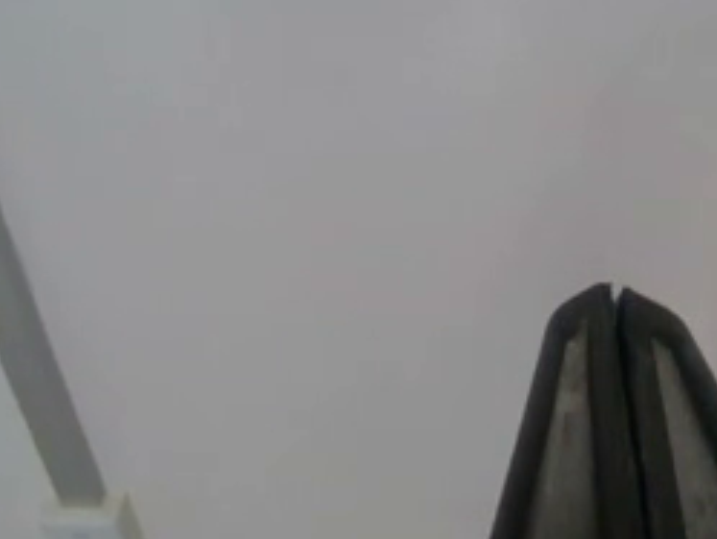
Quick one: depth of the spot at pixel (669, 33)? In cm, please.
~56.5 centimetres.
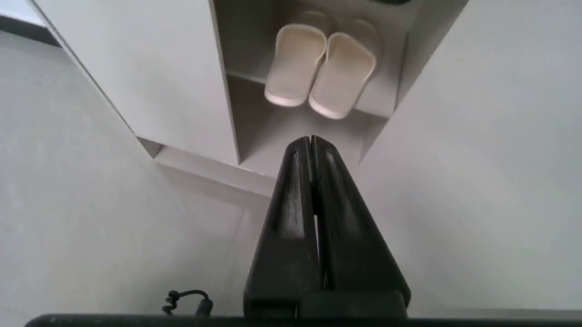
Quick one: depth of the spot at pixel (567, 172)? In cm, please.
~30.8 centimetres.
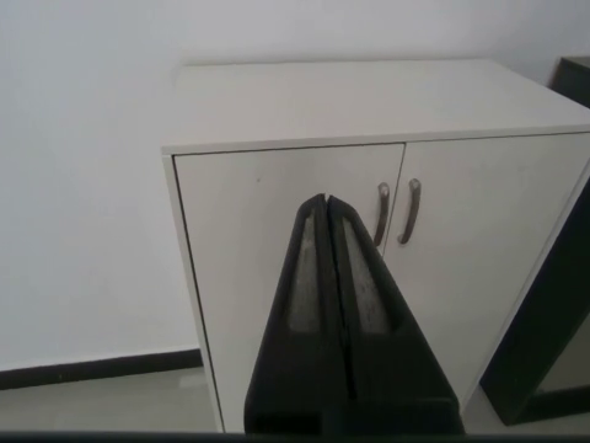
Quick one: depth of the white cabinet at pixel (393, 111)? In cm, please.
~43.4 centimetres.
